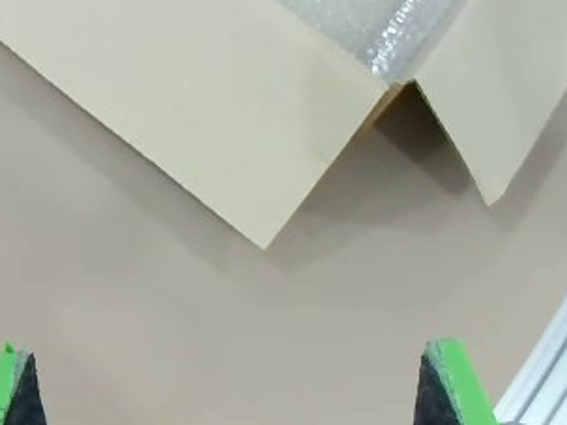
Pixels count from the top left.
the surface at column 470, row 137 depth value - 0.41 meters
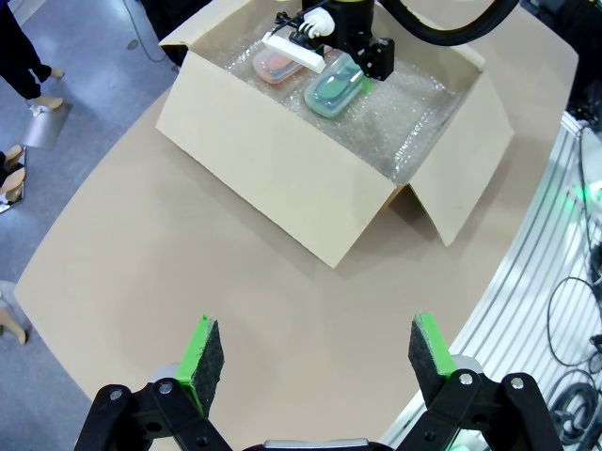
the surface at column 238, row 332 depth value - 0.43 meters
